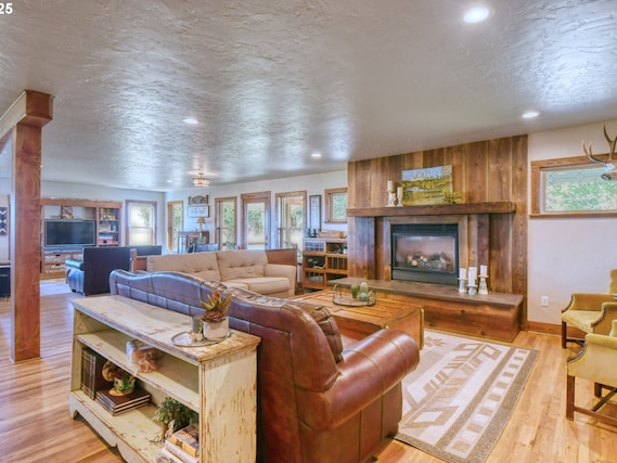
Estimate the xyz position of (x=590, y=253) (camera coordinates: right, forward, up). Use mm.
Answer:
(3193, 3756, -246)

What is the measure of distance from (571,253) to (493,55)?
281cm

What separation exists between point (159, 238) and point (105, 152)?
607cm

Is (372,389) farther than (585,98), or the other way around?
(585,98)

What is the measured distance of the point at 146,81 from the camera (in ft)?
8.79

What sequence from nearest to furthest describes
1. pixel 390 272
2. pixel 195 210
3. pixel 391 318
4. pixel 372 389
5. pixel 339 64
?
pixel 372 389, pixel 339 64, pixel 391 318, pixel 390 272, pixel 195 210

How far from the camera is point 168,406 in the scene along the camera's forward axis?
1.82 meters

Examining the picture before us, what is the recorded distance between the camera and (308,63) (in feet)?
7.75

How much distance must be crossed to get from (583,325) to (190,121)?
4.39m

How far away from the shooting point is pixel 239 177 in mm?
7711

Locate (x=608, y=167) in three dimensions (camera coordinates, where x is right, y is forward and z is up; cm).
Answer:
(290, 320, 62)

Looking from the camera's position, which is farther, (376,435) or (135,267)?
(135,267)

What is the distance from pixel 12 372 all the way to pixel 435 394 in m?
3.59

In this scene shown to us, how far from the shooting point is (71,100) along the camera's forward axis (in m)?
3.06

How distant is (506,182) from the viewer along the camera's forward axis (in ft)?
14.0

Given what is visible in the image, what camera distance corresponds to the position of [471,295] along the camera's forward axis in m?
4.15

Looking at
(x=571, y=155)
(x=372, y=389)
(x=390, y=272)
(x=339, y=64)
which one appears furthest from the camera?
(x=390, y=272)

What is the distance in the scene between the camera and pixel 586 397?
2.51 metres

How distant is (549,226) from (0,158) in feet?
28.0

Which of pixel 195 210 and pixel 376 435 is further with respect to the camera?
pixel 195 210

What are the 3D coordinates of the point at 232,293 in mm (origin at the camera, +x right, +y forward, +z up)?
(-401, 1760, -326)

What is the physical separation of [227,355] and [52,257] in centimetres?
947

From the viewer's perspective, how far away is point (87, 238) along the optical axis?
9.10 metres
